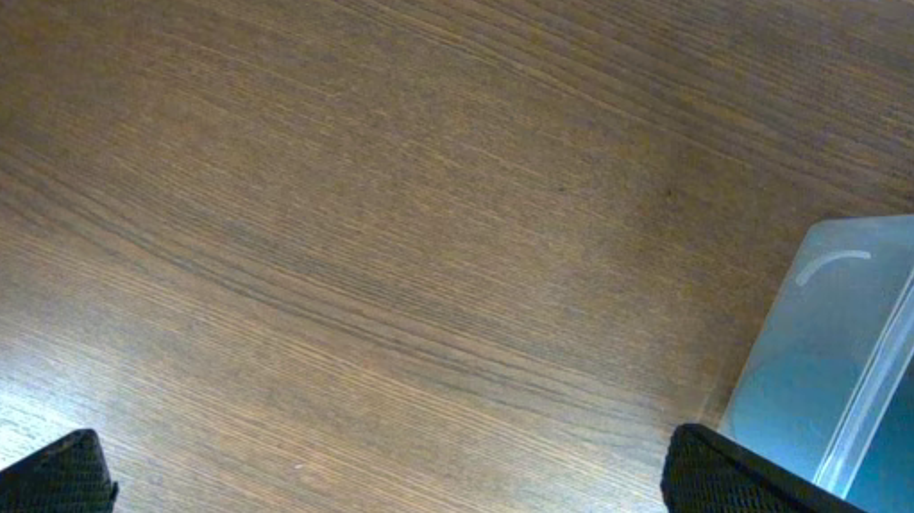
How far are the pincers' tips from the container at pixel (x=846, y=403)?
about 20.2 cm
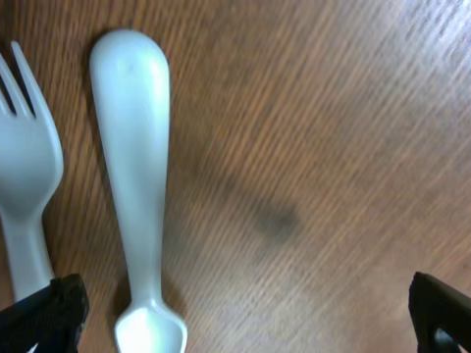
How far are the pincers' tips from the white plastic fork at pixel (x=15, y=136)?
about 8.3 cm
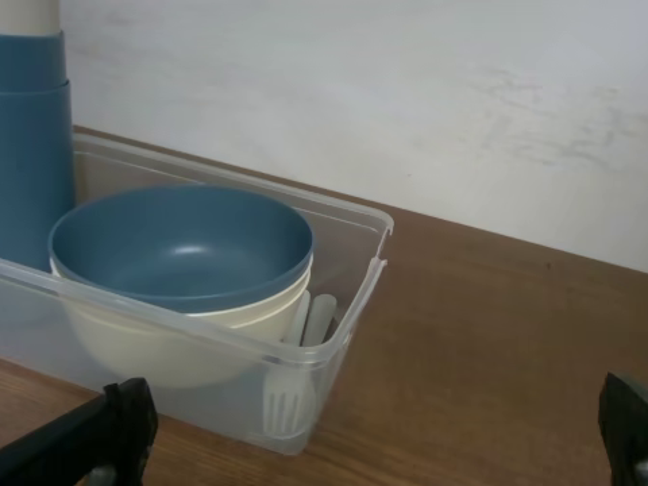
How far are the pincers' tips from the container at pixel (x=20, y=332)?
about 27.4 cm
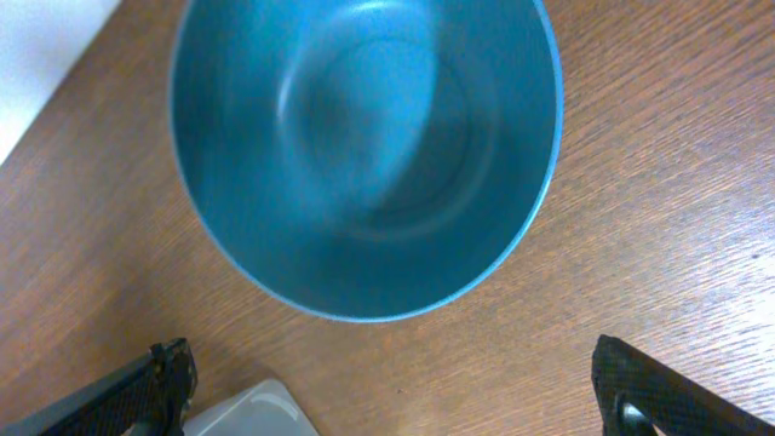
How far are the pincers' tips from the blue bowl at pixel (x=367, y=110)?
about 15.7 cm
